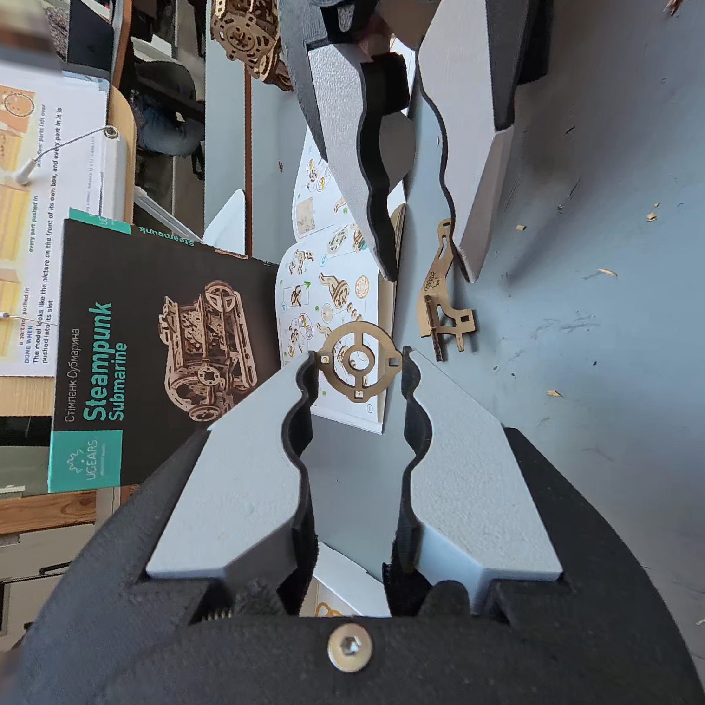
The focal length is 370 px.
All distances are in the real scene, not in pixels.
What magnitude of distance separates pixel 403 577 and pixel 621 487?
5.38 inches

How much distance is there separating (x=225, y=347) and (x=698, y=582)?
0.321 metres

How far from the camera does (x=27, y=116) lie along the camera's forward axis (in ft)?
1.246

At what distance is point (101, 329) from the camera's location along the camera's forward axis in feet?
0.903

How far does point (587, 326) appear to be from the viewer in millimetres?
158

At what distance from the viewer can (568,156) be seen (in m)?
0.175

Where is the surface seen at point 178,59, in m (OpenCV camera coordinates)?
(-1.790, -2.976, 4.266)

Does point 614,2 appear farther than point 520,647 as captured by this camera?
Yes

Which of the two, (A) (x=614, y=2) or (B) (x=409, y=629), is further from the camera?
(A) (x=614, y=2)

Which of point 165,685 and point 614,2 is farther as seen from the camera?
point 614,2

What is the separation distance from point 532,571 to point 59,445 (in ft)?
0.968

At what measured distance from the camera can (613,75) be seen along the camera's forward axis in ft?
0.543

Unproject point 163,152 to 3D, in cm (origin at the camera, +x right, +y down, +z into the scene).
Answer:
(-123.2, -128.0, 264.7)

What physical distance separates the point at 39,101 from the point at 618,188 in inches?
19.31

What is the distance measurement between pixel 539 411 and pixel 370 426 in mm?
117

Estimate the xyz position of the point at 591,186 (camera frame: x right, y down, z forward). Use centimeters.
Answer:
(10.3, -6.9, 16.6)

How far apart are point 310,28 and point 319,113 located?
0.027 metres

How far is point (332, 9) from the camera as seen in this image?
0.525 ft

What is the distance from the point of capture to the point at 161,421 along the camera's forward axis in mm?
289

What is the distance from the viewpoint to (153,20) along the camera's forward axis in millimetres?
1932

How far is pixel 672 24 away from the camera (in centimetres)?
15.1
